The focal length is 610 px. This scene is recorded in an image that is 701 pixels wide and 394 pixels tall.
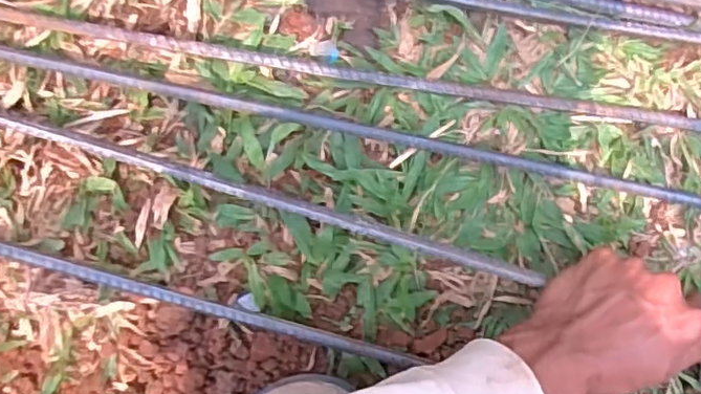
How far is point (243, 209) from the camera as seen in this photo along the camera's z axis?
0.448 metres

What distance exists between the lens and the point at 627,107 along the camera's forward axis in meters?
0.425

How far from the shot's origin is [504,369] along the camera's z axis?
0.334m

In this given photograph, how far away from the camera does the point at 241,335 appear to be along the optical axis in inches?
17.73

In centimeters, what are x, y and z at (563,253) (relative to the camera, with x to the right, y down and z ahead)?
(16.0, 4.2, 44.0)

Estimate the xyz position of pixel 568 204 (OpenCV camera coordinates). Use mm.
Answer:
(163, 6, 436)

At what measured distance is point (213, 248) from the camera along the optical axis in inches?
17.77

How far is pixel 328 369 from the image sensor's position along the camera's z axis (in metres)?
0.448

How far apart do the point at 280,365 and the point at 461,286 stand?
0.141 metres

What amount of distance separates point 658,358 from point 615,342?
0.029 meters

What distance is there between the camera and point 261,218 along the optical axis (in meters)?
0.449

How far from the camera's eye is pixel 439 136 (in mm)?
441

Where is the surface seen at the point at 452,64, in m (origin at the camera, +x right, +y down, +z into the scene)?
(0.076, -0.098, 0.443)

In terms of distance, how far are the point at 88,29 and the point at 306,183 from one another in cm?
17.7

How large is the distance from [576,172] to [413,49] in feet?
0.494

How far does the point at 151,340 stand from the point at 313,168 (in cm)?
16.4

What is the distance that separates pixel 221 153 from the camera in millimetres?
450

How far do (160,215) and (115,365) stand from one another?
0.110m
